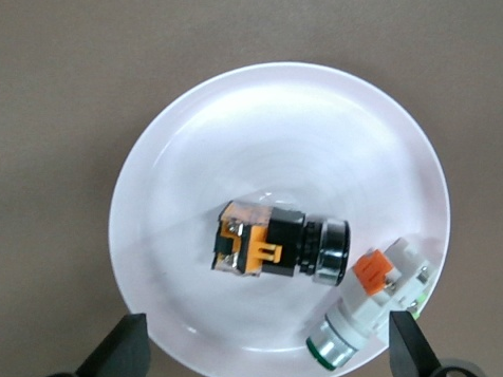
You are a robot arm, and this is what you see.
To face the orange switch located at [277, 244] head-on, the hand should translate 0.3cm right and 1.9cm up.
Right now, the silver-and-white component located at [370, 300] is 7.3cm from the gripper tips.
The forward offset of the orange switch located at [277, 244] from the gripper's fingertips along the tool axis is 4.0cm.
